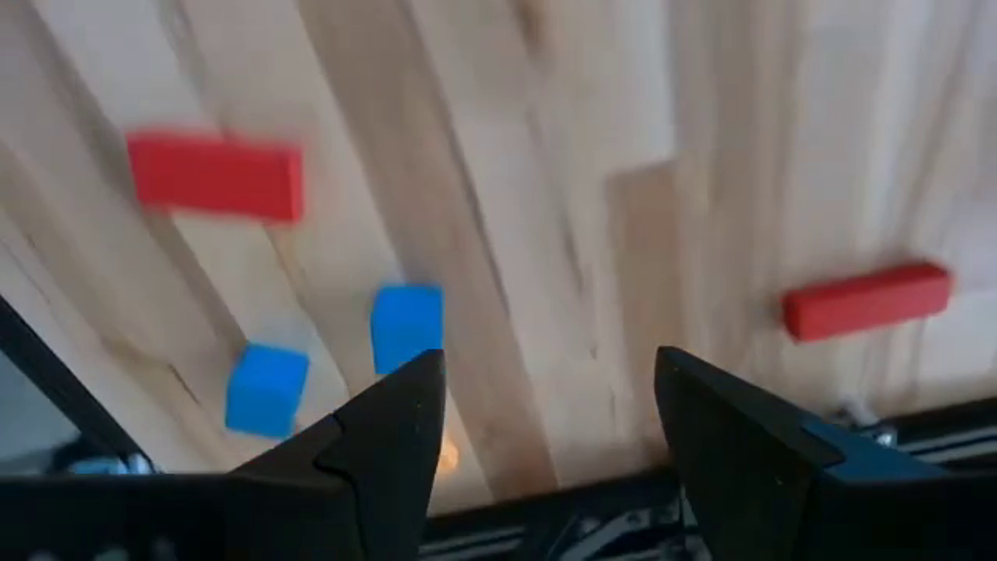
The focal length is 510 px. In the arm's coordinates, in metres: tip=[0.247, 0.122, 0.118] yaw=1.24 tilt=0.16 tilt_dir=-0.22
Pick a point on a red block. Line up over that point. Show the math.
Red block: pixel (898, 295)
Going straight down, the gripper lands at: (528, 177)
Gap right in the image ~ 0.187 m
Gap up in the image ~ -0.058 m
Image right, in the arm's axes = (cos(yaw), sin(yaw)) = (cos(1.24), sin(1.24)) = (0.325, 0.946)
Image up, in the arm's axes = (-sin(yaw), cos(yaw)) = (-0.946, 0.325)
Move = gap right * image right + gap up * image up = 0.187 * (0.325, 0.946) + (-0.058) * (-0.946, 0.325) = (0.116, 0.158) m
New position = tip + move = (0.247, 0.122) + (0.116, 0.158) = (0.363, 0.280) m
Length of the move = sqrt(0.116**2 + 0.158**2) = 0.196 m
Already lined up (within 0.02 m)? 0.196 >= 0.02, so no
